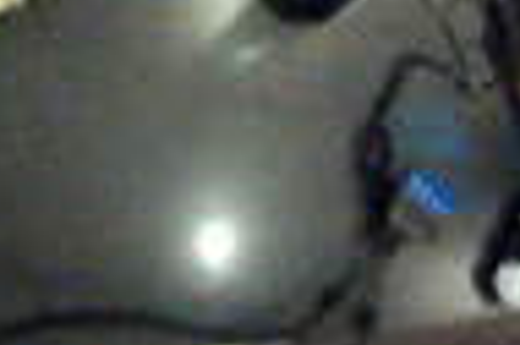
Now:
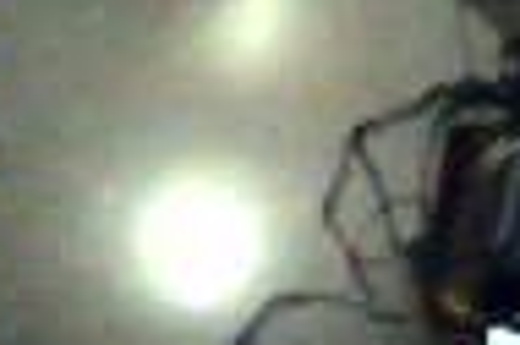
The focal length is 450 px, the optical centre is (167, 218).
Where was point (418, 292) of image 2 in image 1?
[498, 76]
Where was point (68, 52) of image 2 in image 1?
out of view
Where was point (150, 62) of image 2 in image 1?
out of view
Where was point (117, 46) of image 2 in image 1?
out of view
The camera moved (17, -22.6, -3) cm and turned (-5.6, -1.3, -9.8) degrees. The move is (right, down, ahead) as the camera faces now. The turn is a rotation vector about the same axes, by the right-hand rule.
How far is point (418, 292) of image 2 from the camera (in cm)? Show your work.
In image 1: (498, 76)
Lens distortion: too large to triangulate
Depth by eye ≈ 44.8 cm
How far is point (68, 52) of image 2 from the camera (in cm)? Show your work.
In image 1: out of view, so can't triangulate
Depth by eye ≈ 30.2 cm
